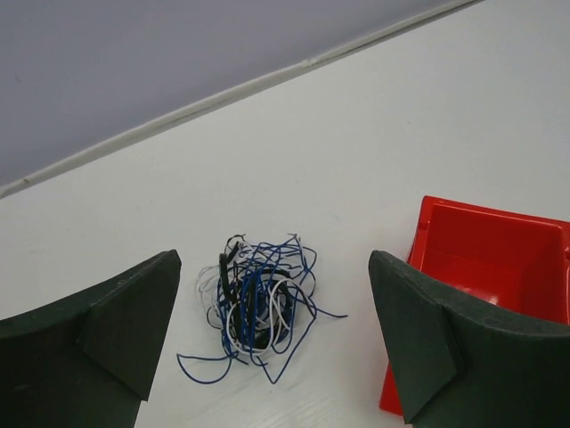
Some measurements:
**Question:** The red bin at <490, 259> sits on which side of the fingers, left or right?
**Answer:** right

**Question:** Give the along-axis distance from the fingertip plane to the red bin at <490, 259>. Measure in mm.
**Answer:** 100 millimetres

